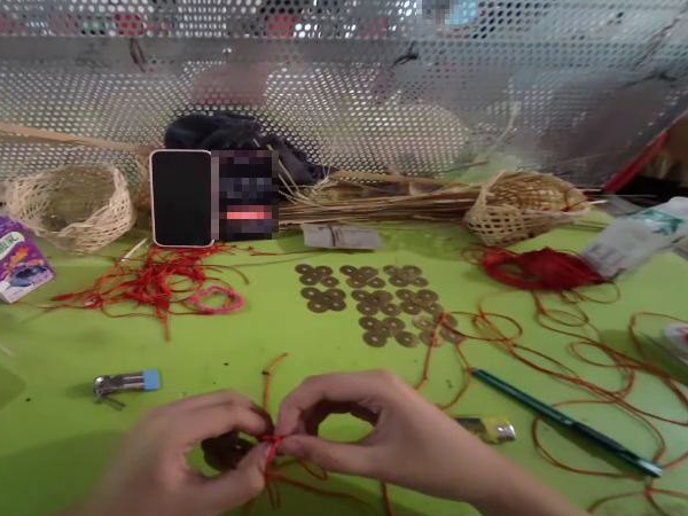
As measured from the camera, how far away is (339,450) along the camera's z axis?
199mm

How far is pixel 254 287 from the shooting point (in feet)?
1.35

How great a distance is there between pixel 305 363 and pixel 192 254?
0.733 feet

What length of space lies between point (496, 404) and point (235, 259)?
1.020 feet

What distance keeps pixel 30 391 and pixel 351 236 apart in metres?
0.41

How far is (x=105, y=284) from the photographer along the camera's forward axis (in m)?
0.36

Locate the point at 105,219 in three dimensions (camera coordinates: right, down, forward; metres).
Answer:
(-0.268, -0.058, 0.354)

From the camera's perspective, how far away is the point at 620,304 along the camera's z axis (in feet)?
1.70

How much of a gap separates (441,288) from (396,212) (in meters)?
0.17

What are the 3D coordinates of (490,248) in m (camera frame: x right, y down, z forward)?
(0.187, -0.018, 0.569)

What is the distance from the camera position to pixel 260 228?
468 millimetres

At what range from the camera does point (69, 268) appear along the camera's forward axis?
1.213 feet

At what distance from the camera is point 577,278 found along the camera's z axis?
19.96 inches

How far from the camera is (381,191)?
0.61 m

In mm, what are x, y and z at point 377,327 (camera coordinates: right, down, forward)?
(30, 95, 405)

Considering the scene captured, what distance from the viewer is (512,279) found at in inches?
20.38

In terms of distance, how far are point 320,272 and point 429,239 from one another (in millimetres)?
186

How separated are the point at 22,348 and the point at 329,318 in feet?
1.02
